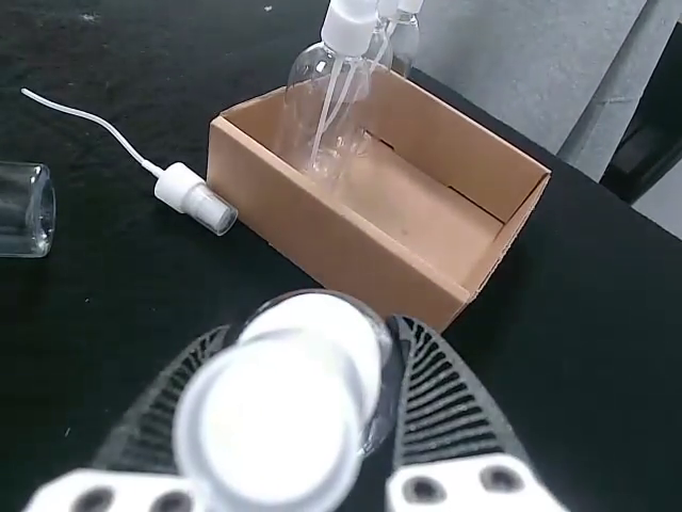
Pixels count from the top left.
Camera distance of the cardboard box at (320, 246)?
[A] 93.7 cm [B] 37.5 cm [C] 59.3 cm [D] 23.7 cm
D
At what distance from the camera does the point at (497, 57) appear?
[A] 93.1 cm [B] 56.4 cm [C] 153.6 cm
B
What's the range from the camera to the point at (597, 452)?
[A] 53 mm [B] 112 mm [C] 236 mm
C
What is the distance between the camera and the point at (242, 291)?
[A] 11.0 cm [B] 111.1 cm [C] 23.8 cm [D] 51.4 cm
C
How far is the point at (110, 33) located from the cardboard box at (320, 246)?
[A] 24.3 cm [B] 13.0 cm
A
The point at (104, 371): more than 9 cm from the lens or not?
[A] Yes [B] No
A
